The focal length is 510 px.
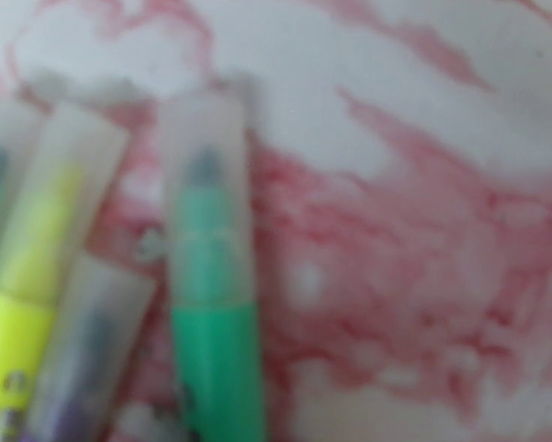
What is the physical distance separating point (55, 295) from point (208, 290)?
28mm

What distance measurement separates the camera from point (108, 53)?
9.3 centimetres

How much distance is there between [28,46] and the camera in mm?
92

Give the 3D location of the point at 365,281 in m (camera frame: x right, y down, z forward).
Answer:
(0.017, 0.011, 0.094)

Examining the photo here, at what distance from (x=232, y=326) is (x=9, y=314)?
40 millimetres

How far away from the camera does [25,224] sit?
8.1 centimetres

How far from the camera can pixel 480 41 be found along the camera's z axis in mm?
98

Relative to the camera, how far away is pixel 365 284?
94 millimetres

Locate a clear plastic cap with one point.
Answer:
(204, 159)

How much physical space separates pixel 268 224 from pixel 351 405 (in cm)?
3.9

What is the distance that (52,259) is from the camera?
0.266 feet

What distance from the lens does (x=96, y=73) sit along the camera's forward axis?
93 mm

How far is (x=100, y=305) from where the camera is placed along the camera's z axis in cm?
8.3

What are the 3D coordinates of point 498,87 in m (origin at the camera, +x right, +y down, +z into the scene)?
(0.048, -0.029, 0.098)

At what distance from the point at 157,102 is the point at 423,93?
53mm
